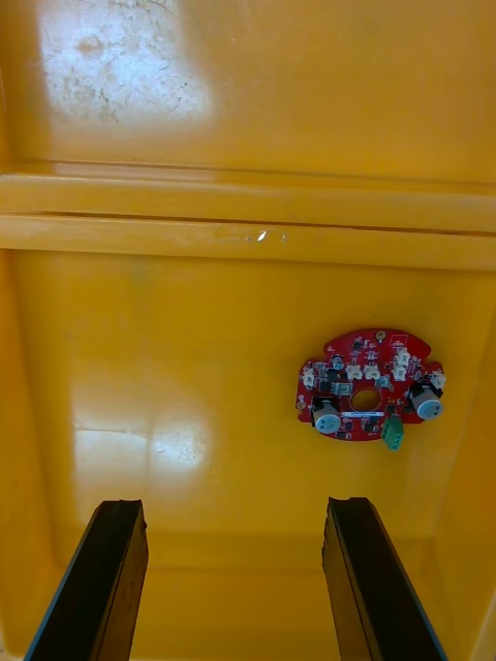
Q1. If you cut the photo in half but wanted to keep the green connector @ (393, 432), which half would you throw away, left or right?
1: right
2: left
A1. 2

Q2. To put the green connector @ (393, 432) dead centre, is aiming the camera a bit more to the left the correct fix?
1: no
2: yes
A2. 1

Q3. If you stood in front of the camera, facing it, which way, right or left, would you turn your head to look straight at the glossy yellow bin @ (171, 228)?
1: right
2: left
A3. 1

